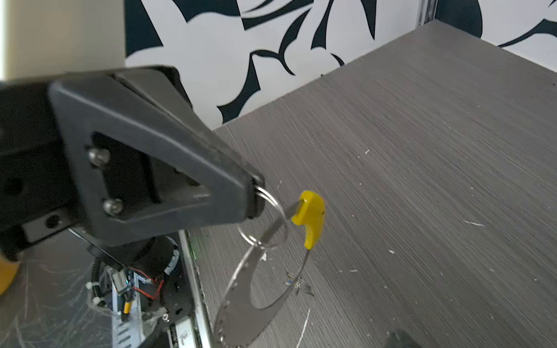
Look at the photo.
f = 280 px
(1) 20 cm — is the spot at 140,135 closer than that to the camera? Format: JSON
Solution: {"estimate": true}
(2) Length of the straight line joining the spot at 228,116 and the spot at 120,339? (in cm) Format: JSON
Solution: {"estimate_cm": 48.3}
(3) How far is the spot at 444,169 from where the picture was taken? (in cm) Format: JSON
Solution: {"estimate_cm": 43.8}
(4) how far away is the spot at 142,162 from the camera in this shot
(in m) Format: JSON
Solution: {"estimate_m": 0.123}
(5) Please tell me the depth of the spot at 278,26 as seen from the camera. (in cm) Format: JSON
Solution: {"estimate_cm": 62.3}
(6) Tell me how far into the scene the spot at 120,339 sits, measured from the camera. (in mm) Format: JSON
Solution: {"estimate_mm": 374}
